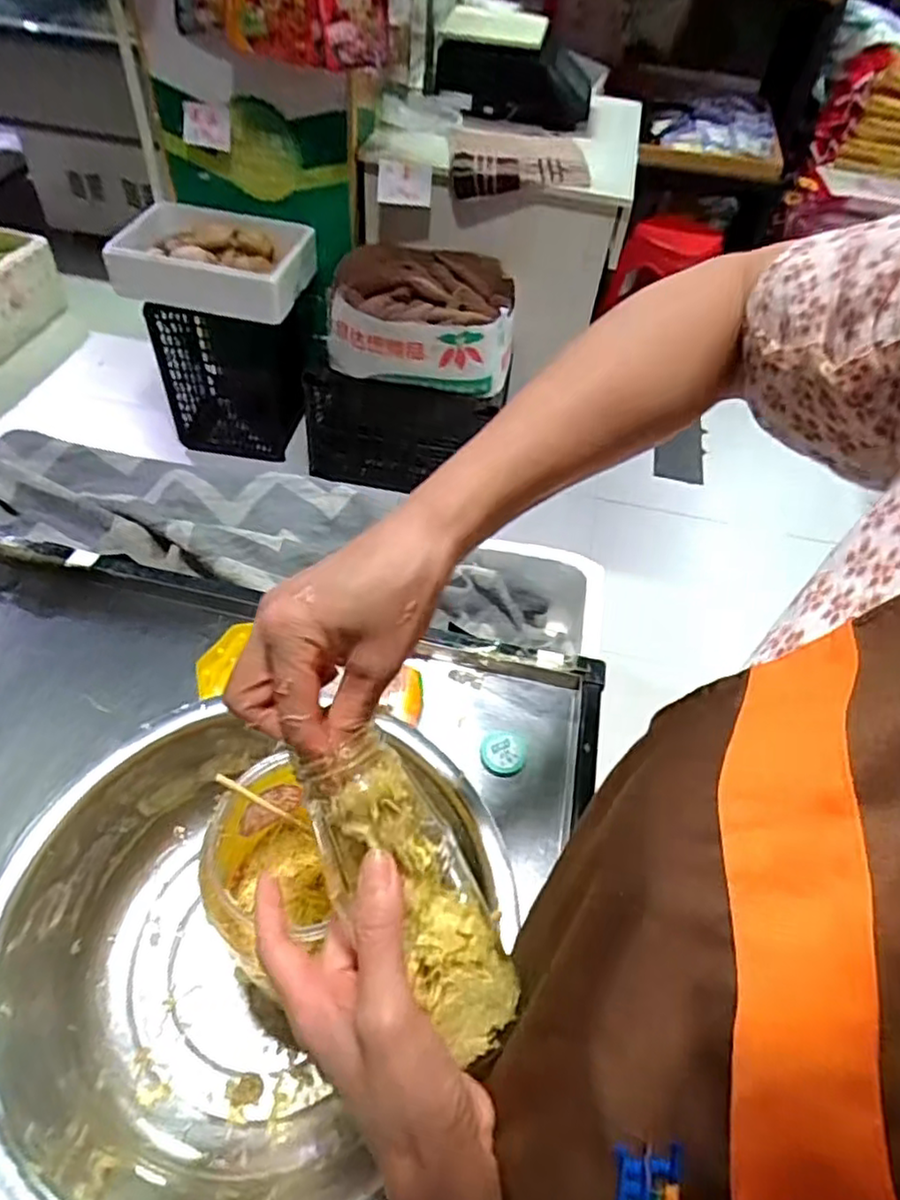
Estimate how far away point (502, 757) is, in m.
0.710
